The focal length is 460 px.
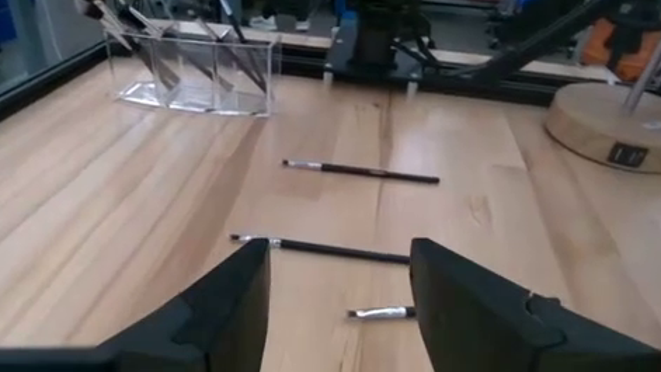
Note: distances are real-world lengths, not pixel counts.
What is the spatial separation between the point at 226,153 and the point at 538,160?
30.7 cm

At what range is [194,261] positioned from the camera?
0.31 metres

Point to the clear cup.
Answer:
[192,73]

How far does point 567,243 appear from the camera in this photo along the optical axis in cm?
35.9

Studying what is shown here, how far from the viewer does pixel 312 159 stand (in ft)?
1.42

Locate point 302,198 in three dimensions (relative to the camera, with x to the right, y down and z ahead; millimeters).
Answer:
(-24, 10, 379)

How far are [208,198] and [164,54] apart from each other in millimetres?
190

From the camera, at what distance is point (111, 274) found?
290mm

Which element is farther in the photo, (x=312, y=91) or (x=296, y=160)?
(x=312, y=91)

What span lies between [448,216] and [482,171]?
0.09 m

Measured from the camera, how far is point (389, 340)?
0.882ft

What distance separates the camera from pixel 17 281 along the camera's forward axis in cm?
27.7

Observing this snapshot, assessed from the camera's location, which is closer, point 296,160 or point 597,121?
point 296,160

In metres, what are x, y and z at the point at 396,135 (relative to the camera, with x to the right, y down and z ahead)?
(0.068, -0.053, 0.484)

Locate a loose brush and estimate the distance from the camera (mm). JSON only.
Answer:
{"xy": [319, 251], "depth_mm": 325}

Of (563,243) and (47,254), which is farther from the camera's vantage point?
(563,243)

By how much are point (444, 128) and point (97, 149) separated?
0.36 metres

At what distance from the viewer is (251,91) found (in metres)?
0.48

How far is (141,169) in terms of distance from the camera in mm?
395
